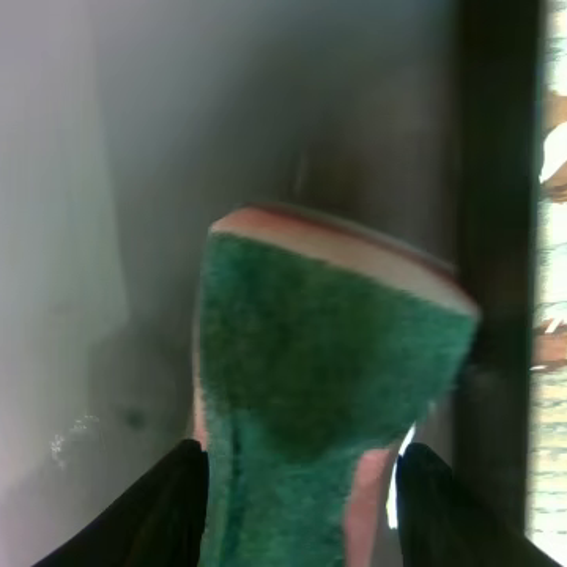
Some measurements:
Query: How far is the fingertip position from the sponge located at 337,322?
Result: approx. 1.2 inches
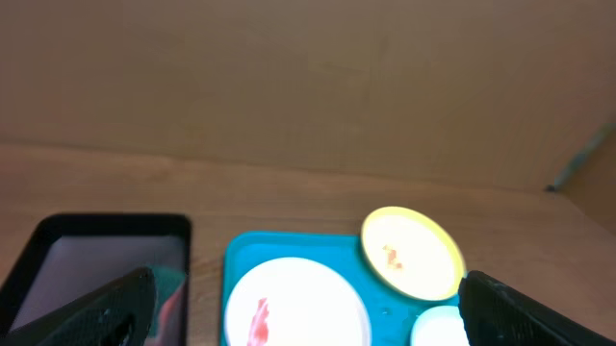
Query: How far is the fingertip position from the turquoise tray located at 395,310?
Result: approx. 16.8 inches
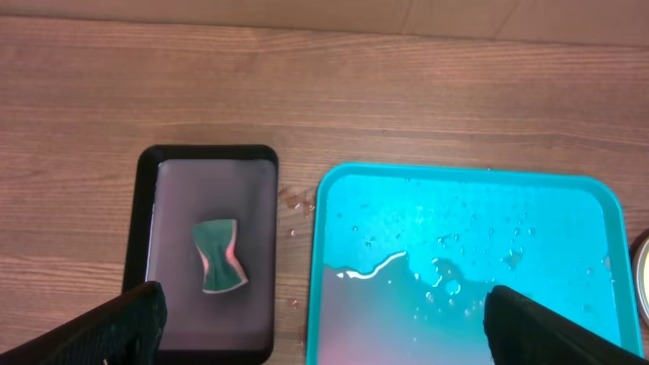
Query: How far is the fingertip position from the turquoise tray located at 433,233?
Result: approx. 15.1 inches
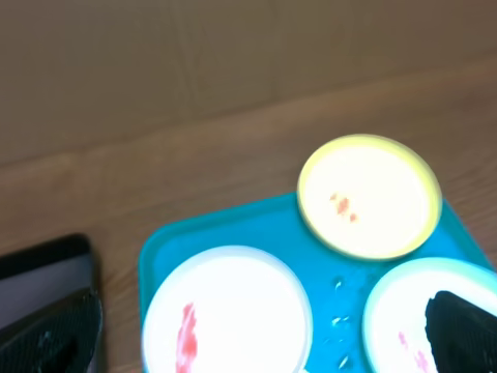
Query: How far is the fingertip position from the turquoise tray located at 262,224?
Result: approx. 14.7 inches
